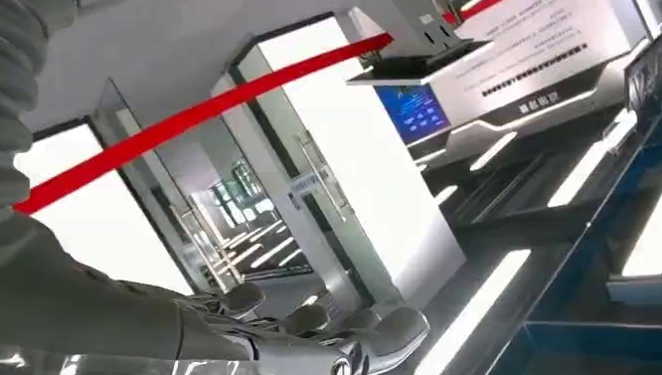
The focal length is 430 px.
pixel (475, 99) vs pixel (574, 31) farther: pixel (475, 99)
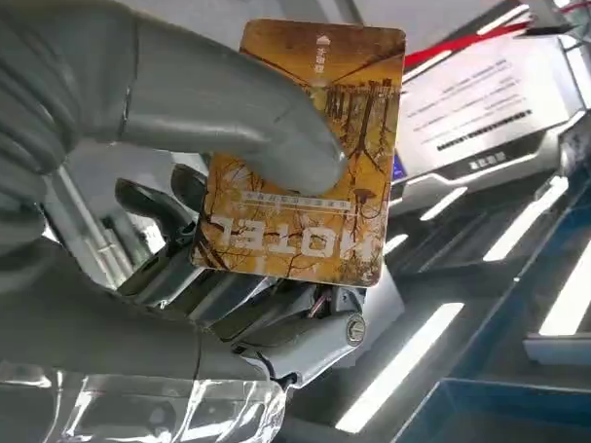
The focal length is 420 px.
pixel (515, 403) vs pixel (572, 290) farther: pixel (572, 290)
